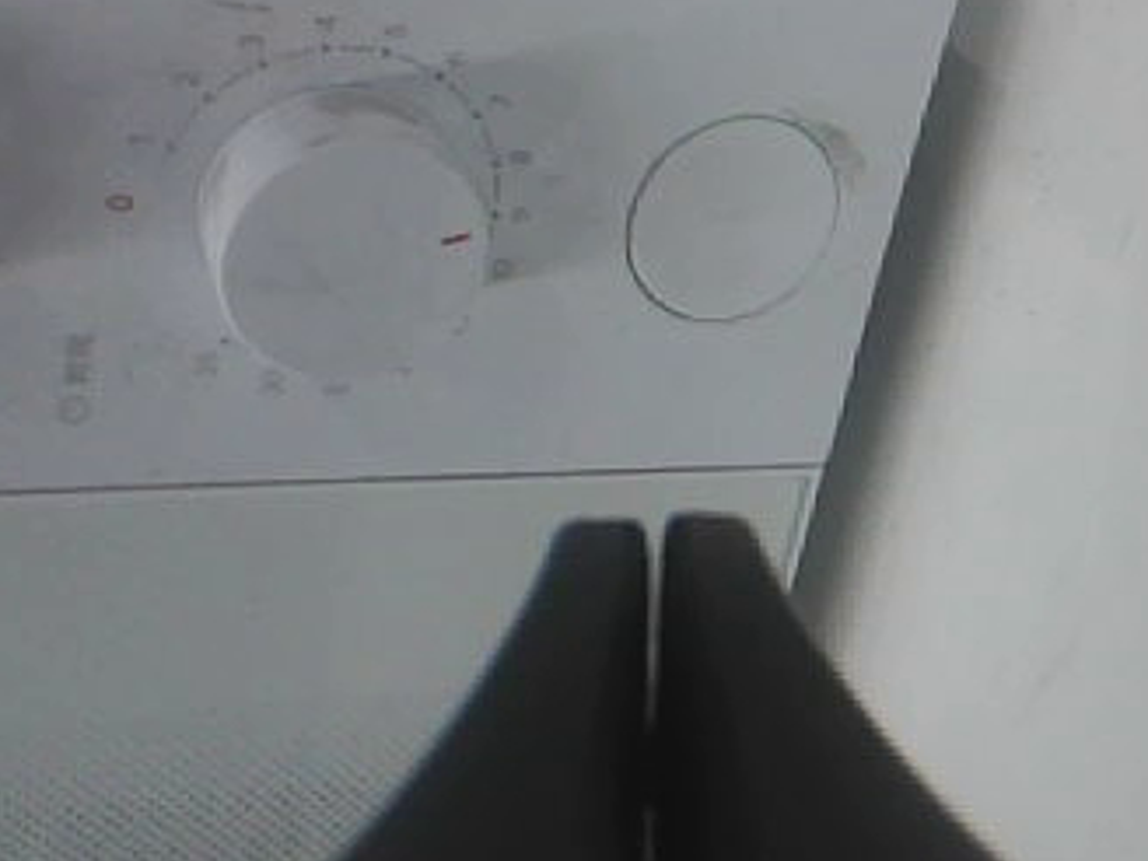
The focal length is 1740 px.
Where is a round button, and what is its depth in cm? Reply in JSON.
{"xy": [733, 218], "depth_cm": 26.9}
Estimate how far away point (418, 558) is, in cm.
27.9
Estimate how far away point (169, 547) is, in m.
0.263
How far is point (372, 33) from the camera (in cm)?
23.6
